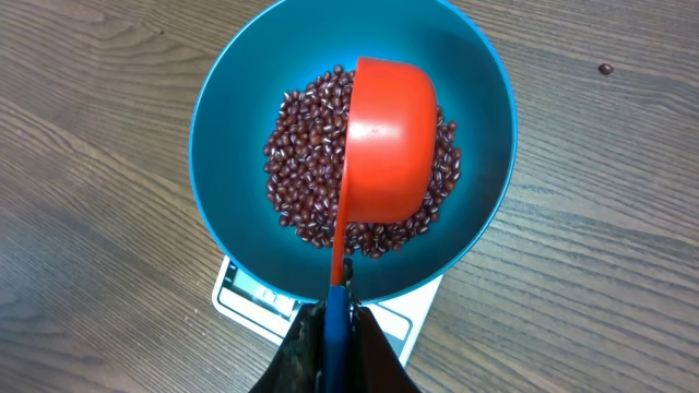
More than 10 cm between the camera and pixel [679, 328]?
yes

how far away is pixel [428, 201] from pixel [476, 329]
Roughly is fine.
10 cm

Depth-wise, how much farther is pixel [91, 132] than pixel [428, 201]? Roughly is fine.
12 cm

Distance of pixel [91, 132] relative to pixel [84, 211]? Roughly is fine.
8 cm

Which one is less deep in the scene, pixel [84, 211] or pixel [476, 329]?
pixel [476, 329]

